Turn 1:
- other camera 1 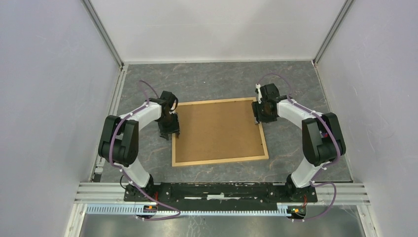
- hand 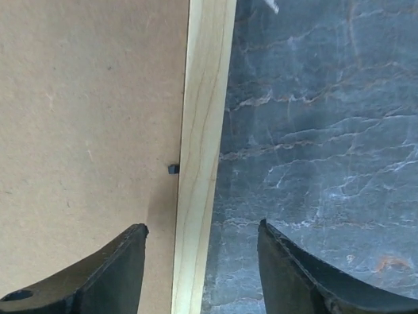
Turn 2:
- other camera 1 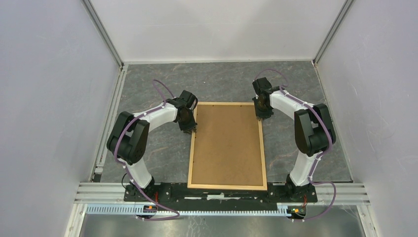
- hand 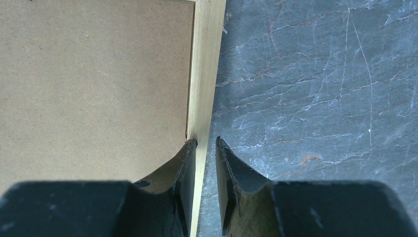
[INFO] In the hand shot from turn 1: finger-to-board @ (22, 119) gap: 8.8 cm
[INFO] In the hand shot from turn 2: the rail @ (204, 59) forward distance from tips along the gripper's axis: 2.6 cm
